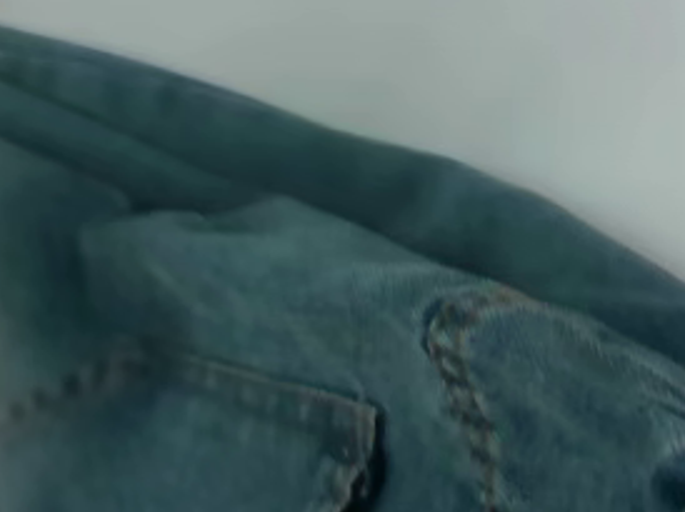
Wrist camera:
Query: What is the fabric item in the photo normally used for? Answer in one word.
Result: Wearing
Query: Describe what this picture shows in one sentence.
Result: A slightly blurry close-up of a blue-green denim garment with a pocket and visible stitched seams, lying against a plain pale background.
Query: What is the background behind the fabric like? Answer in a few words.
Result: A plain, pale grey surface
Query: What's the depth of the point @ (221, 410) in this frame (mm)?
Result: 363
